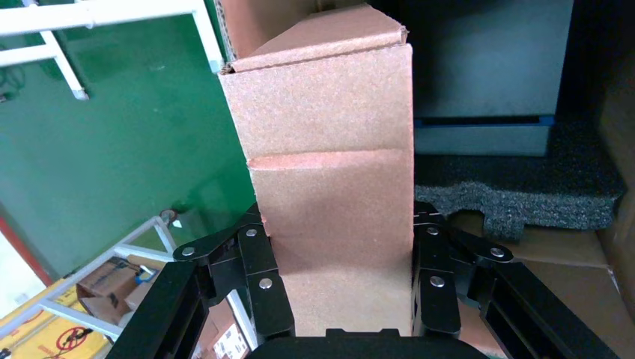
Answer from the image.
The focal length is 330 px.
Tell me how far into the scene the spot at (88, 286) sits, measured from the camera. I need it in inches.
about 56.7 in
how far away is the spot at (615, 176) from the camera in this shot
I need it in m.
about 0.328 m
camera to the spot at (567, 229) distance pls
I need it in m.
about 0.380 m
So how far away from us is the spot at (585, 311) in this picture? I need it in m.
about 0.309 m
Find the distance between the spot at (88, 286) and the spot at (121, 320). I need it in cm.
about 24.1 cm
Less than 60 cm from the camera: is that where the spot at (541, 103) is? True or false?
true
